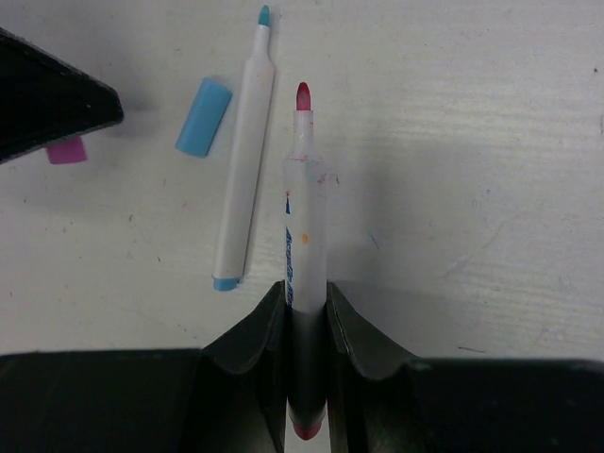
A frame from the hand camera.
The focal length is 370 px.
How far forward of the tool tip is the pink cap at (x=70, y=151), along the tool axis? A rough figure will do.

About 30 mm

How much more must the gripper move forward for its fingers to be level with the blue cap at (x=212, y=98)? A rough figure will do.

About 53 mm

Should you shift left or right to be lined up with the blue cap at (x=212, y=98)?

Left

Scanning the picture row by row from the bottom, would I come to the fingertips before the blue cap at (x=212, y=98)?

Yes

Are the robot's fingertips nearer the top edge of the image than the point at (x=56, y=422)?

Yes

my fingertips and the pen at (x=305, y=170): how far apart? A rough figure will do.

About 58 mm

